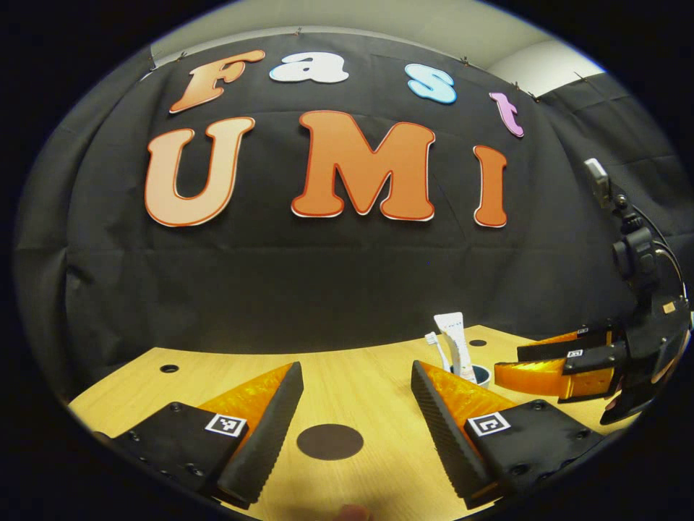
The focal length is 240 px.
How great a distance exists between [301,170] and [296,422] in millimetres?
602

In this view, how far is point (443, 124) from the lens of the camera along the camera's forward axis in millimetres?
585

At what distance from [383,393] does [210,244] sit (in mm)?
553

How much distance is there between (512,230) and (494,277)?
8.54 inches

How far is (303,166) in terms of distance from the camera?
514 mm

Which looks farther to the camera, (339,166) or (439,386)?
(339,166)

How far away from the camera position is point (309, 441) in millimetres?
248

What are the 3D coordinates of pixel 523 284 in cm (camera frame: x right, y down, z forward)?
(70.5, 10.4, 73.0)

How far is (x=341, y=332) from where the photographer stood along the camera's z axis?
621 millimetres

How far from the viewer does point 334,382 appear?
46.3cm

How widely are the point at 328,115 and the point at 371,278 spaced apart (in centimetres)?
52.0

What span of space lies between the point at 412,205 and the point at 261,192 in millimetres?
394

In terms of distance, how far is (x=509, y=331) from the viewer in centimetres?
73.8

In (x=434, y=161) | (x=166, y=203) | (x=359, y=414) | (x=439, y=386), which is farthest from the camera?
(x=434, y=161)

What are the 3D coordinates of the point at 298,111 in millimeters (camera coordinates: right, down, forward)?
(-132, -448, 487)

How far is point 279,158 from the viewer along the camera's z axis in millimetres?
497

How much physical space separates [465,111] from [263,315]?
1.021m

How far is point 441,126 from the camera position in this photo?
58.4 cm

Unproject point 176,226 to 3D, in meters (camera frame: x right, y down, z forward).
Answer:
(-0.425, -0.099, 0.459)

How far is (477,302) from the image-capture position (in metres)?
0.720

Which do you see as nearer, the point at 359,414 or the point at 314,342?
the point at 359,414

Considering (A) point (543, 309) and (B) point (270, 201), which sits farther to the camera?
(A) point (543, 309)

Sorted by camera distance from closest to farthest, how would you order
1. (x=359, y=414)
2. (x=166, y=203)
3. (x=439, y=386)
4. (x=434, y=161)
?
(x=439, y=386) < (x=359, y=414) < (x=166, y=203) < (x=434, y=161)
